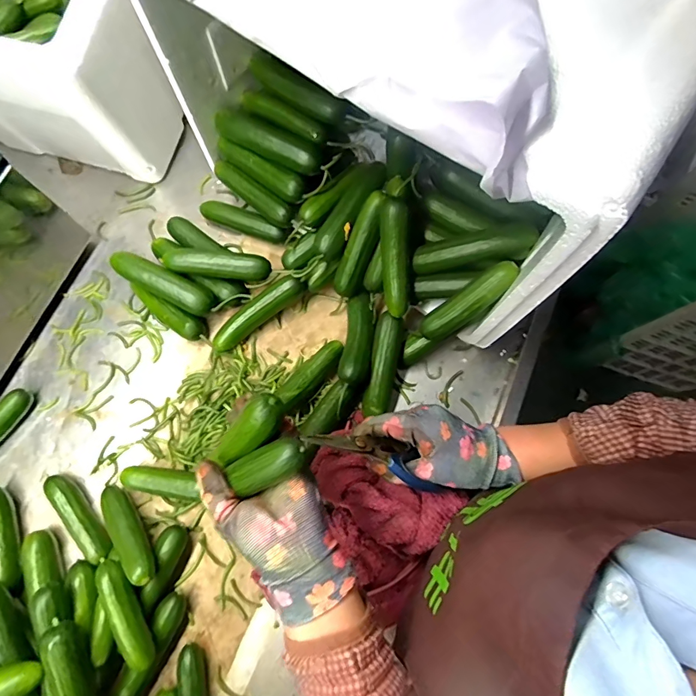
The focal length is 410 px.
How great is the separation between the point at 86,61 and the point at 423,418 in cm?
47.8

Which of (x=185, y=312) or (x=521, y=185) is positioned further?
(x=185, y=312)

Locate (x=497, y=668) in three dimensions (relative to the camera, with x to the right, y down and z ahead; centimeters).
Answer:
(7.7, 16.5, 21.3)

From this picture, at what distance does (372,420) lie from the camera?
1.186 feet

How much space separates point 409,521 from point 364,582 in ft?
0.35

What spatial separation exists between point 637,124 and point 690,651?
1.278 feet

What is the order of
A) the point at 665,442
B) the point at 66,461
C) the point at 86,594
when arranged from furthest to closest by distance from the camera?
the point at 66,461, the point at 86,594, the point at 665,442

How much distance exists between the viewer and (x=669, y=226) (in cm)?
109.7

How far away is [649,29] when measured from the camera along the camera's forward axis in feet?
0.97

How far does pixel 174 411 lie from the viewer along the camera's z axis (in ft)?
1.64

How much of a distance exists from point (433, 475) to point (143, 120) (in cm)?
53.4

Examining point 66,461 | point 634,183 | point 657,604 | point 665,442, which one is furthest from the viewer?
point 66,461

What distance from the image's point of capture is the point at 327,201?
488 millimetres

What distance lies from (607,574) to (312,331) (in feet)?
1.27

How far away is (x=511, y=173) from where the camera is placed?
0.26m

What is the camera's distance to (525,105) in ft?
0.77

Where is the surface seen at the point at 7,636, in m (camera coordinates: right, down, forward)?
(-0.326, 0.277, 0.398)

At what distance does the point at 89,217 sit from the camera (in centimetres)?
58.1

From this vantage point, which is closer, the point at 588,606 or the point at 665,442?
the point at 588,606

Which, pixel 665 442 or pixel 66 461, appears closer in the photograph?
pixel 665 442

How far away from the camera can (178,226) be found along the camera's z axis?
1.758ft

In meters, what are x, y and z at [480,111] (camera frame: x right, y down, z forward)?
(0.072, -0.129, 0.225)

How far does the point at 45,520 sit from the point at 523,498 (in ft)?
1.67
